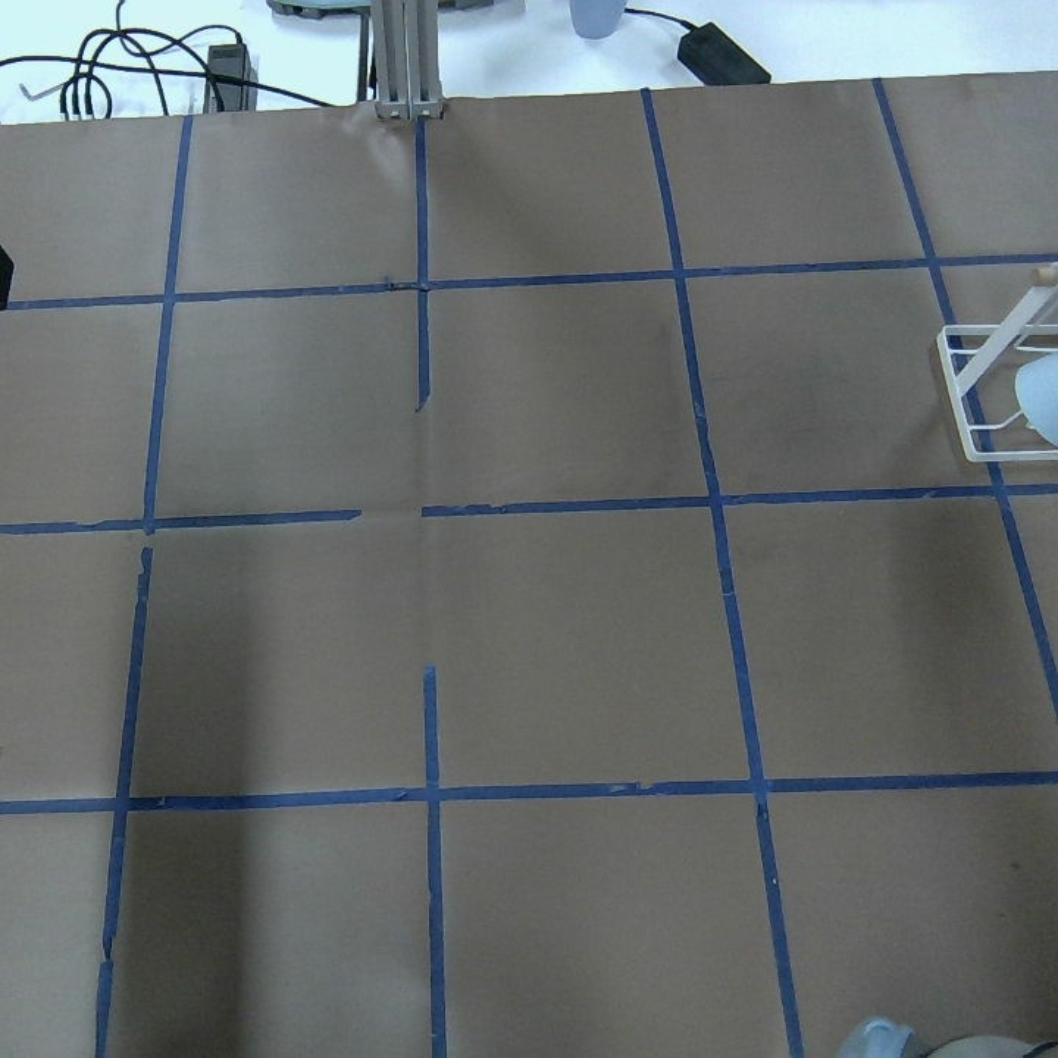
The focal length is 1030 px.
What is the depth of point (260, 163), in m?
1.05
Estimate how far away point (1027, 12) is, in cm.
118.9
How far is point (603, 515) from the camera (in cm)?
87.4
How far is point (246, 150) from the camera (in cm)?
106.7
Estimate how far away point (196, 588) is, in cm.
86.6
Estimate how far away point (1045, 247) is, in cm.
96.1
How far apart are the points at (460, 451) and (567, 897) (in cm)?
37.8
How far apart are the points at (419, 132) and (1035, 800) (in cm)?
81.0
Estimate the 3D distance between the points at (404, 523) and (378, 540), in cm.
2.7
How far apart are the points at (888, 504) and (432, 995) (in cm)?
54.0
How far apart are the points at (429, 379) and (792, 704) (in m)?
0.42
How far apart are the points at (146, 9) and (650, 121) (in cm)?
66.4
